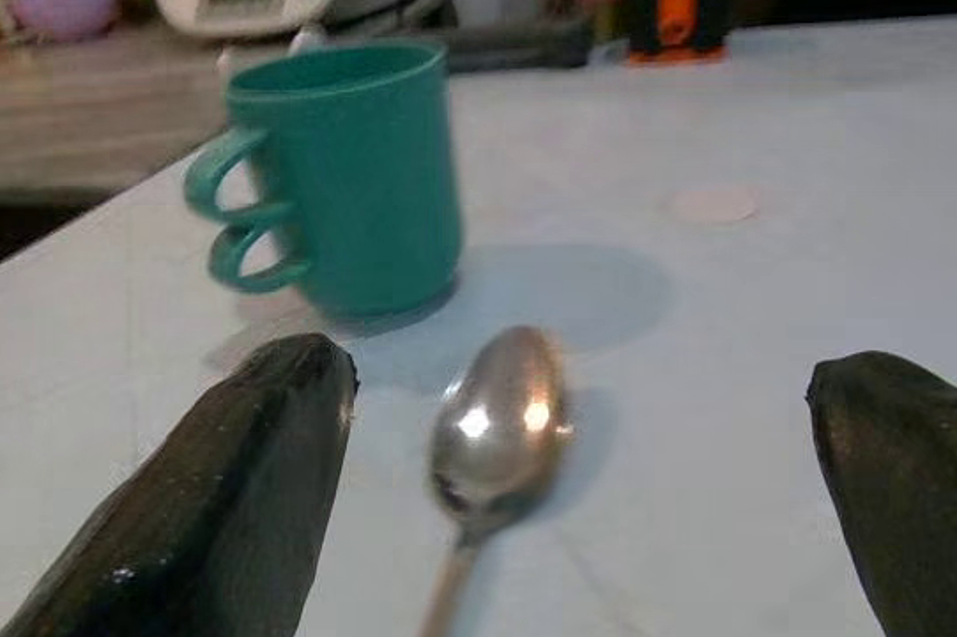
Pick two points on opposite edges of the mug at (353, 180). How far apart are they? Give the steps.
True size ≈ 9.2 cm
Endpoints: (186, 197), (454, 171)
Size in pixels = √((454 − 186)² + (197 − 171)²) = 269 px
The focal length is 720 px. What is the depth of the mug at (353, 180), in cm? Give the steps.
Distance from the camera = focal length × true size / size in pixels = 720 × 9.2 / 269 = 24.6 cm
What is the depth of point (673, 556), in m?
0.183
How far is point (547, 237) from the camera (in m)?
0.337
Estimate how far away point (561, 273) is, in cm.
30.8
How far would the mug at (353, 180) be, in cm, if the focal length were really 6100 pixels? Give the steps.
Distance from the camera = focal length × true size / size in pixels = 6100 × 9.2 / 269 = 208.6 cm
